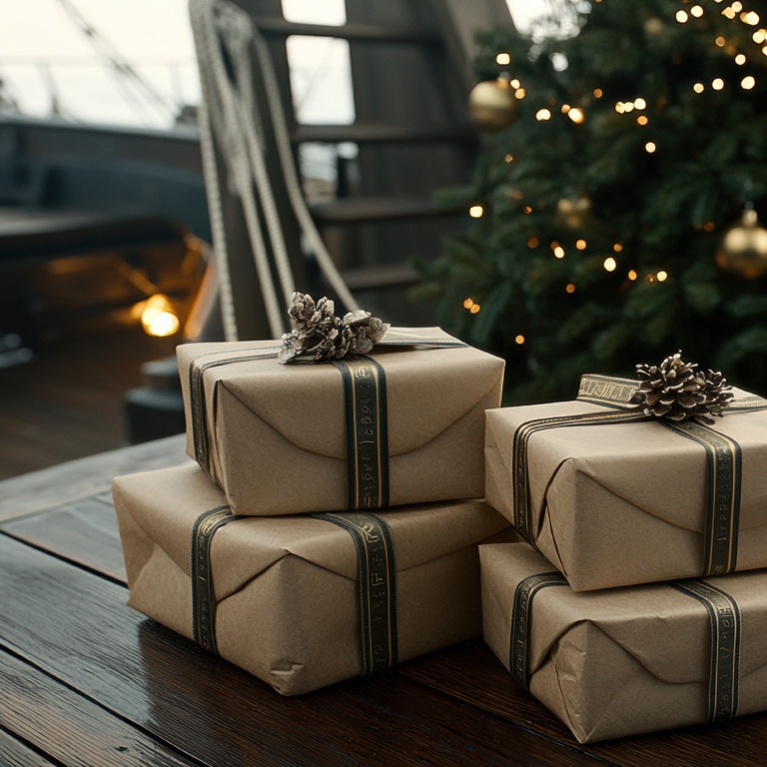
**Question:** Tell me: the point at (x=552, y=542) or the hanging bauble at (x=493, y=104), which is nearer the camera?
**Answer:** The point at (x=552, y=542), it seems.

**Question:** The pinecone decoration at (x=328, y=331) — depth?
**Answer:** Roughly 84.5 cm.

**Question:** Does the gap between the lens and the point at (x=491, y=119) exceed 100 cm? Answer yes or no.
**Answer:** yes

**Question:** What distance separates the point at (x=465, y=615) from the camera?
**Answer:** Approximately 86.5 cm.

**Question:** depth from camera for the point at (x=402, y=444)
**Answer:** It's 83.5 cm away.

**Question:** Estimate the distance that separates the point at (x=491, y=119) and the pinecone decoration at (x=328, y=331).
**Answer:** Straight line: 102.1 cm.

